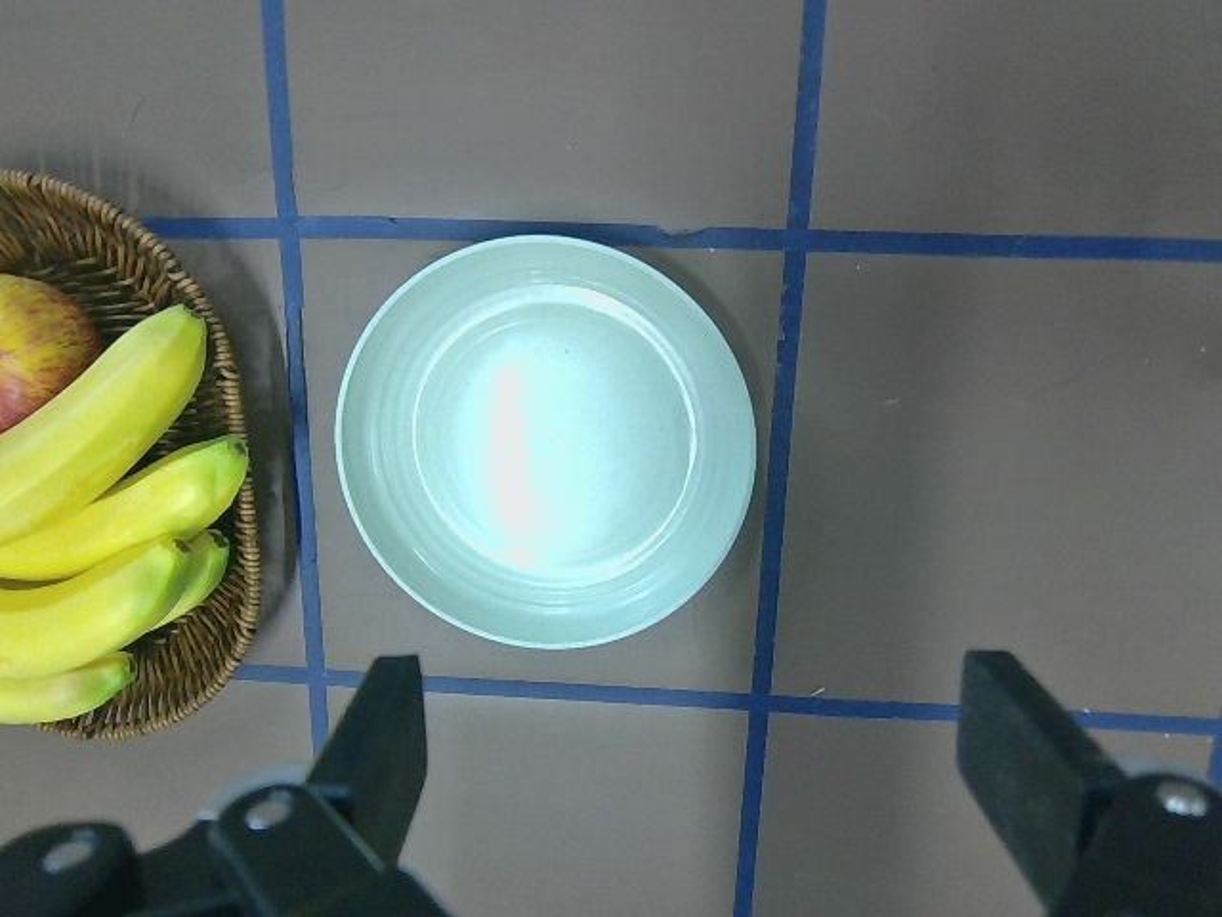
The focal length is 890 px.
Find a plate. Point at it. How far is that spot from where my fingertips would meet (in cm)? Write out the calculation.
Where the fingertips would meet: at (690, 673), depth ≈ 15.9 cm
Plate: at (545, 425), depth ≈ 43.1 cm
Forward = object depth − fingertip depth = 43.1 − 15.9 = 27.2 cm
Right of the fingertips ≈ -5.1 cm
Down from the fingertips ≈ -5.4 cm
Distance = √(forward² + right² + down²) = √(27.2² + (-5.1)² + (-5.4)²) = 28.2 cm
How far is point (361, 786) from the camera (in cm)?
11.2
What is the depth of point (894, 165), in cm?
39.8
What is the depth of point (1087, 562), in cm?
43.9
